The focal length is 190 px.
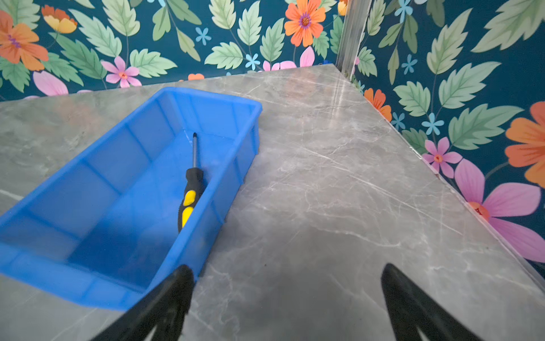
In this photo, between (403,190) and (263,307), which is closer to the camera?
(263,307)

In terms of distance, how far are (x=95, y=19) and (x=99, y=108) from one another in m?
0.13

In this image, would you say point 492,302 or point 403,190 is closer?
point 492,302

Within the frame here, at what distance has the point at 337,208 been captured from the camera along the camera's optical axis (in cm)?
20.8

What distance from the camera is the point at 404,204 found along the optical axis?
215 mm

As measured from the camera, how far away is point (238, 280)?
0.16 m

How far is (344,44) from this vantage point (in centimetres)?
42.3

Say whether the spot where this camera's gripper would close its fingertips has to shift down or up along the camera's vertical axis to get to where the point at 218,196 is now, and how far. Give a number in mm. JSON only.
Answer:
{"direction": "up", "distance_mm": 25}

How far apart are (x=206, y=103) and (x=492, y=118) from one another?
0.34 m

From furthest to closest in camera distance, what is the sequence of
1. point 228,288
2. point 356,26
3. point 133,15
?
point 356,26 > point 133,15 > point 228,288

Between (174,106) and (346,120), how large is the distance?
9.99 inches

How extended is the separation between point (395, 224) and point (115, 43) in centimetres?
50.5

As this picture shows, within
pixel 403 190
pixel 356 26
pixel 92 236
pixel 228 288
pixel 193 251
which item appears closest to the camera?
pixel 193 251

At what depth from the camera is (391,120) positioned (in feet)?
1.16

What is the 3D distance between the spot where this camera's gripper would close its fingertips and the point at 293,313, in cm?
8.0

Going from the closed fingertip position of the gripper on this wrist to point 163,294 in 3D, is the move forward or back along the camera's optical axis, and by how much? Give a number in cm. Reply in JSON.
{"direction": "back", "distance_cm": 2.2}

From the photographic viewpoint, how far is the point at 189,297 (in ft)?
0.30

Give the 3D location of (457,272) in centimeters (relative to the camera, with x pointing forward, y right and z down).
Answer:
(17.0, 15.7, 9.0)

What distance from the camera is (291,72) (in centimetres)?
41.1

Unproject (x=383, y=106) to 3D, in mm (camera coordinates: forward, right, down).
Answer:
(366, 194, -104)

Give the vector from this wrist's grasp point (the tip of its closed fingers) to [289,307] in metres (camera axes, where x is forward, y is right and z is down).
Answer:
(0.057, 0.007, 0.056)

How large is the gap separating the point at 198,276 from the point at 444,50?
15.16 inches

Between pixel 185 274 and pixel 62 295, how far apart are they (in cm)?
8.1

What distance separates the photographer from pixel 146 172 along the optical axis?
22.8cm

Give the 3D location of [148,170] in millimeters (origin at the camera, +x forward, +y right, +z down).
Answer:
(230, -160, 6)

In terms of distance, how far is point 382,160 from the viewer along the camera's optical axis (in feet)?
0.85

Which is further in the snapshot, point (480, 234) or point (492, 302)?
point (480, 234)
